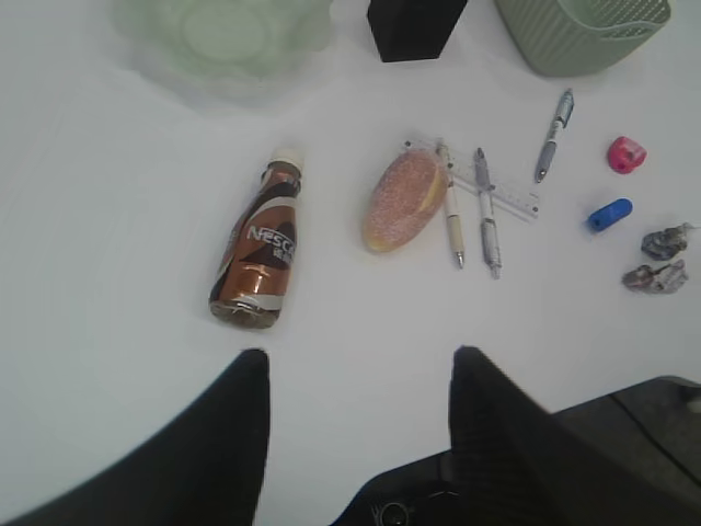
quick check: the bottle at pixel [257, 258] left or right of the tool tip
left
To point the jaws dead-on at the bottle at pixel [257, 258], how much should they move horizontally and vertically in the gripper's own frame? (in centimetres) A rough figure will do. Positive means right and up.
-8, -9
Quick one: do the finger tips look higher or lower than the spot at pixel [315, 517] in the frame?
higher
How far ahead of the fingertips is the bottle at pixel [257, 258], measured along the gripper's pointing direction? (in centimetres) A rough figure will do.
29
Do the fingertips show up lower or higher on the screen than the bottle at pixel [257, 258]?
lower
